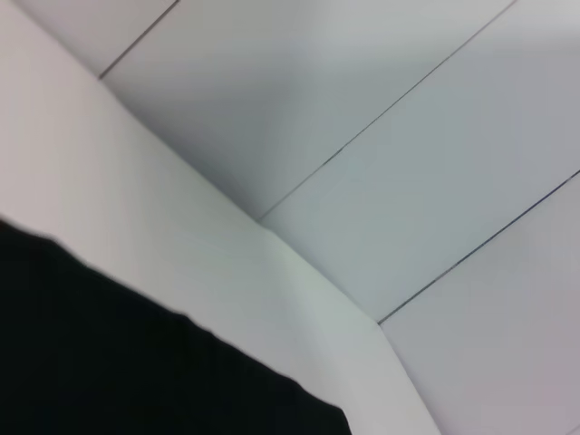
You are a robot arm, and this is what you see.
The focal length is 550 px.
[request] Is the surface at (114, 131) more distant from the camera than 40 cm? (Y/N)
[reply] Y
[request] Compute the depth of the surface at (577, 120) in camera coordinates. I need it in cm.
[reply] It's 100.2 cm away.
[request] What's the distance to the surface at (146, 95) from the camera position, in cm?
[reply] Somewhere near 85.4 cm.
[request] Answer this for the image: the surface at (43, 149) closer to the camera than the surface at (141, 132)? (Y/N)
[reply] Y
